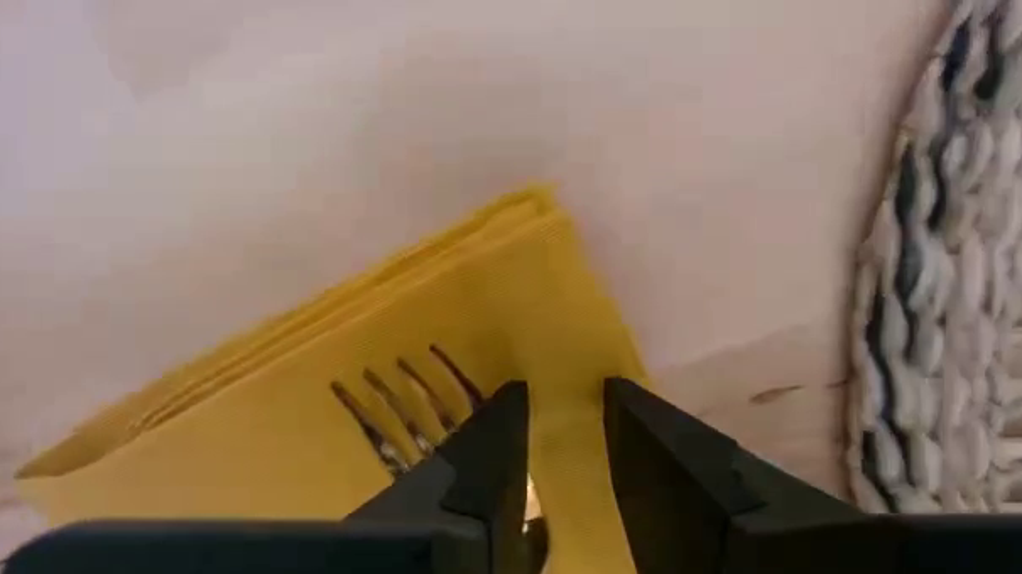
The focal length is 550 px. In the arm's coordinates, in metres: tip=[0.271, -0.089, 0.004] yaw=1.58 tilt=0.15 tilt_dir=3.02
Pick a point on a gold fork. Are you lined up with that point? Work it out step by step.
Gold fork: at (399, 411)
Spot straight below the gripper: (567, 398)
Error right in the image: about -0.034 m
Error up in the image: about -0.003 m
Image right, in the arm's axes = (cos(yaw), sin(yaw)) = (cos(1.58), sin(1.58)) = (-0.009, 1.000)
Image up, in the arm's axes = (-sin(yaw), cos(yaw)) = (-1.000, -0.009)
Move = error right * image right + error up * image up = -0.034 * (-0.009, 1.000) + (-0.003) * (-1.000, -0.009) = (0.003, -0.034) m
New position = tip + move = (0.271, -0.089) + (0.003, -0.034) = (0.274, -0.123) m
Distance to move = sqrt(0.003^2 + (-0.034)^2) = 0.034 m
Lined up (within 0.02 m)? 0.034 >= 0.02, so no
